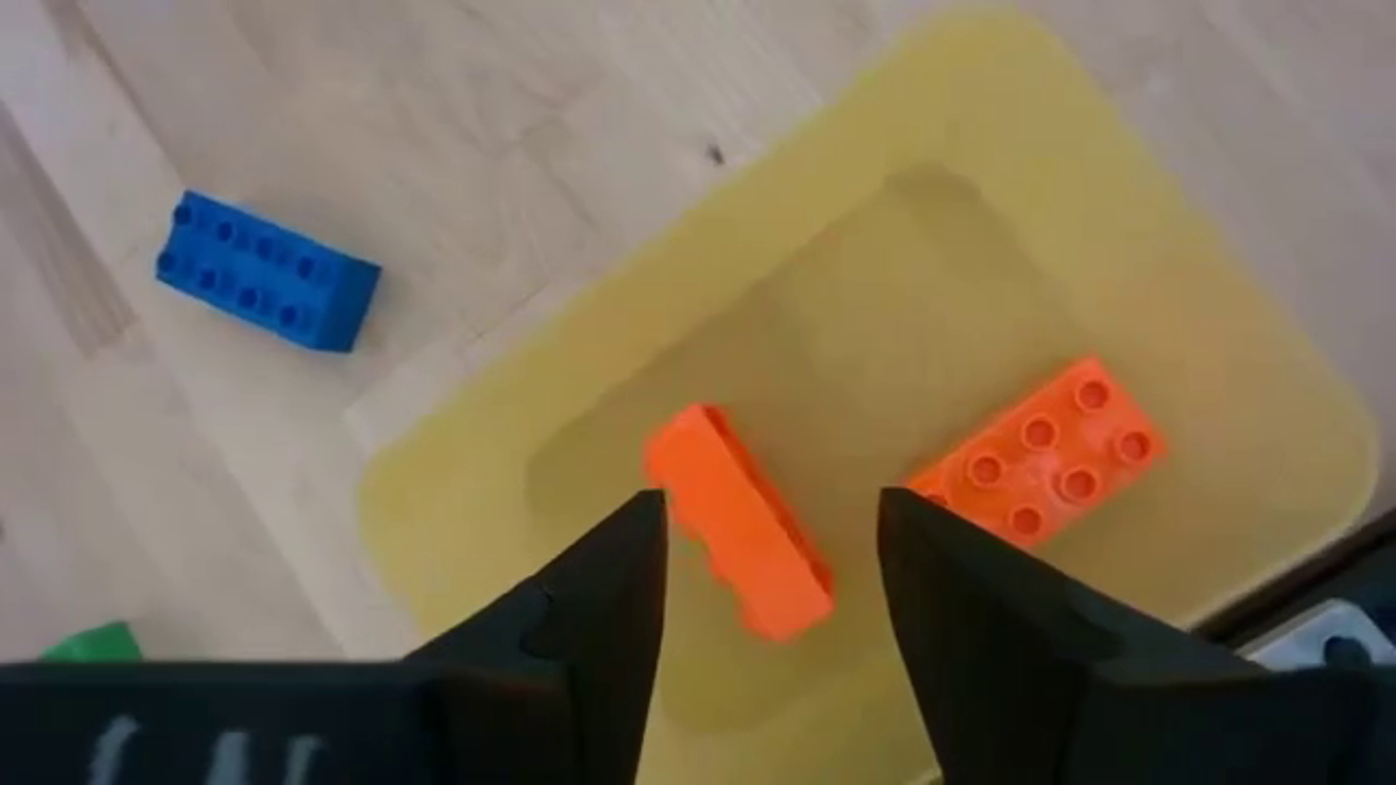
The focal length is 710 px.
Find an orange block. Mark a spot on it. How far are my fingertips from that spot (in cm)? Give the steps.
Where the fingertips would meet: pixel (771, 518), depth: about 10.9 cm
Orange block: pixel (740, 520), depth: about 18.2 cm
Ahead = object depth - fingertip depth = 18.2 - 10.9 = 7.3 cm
Right of the fingertips: about -0.1 cm
Down from the fingertips: about 1.3 cm
Straight-line distance = sqrt(ahead^2 + right^2 + down^2) = sqrt(7.3^2 + (-0.1)^2 + 1.3^2) = 7.4 cm
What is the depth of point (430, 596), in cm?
23.0
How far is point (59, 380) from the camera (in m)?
0.25
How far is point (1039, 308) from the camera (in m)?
0.20
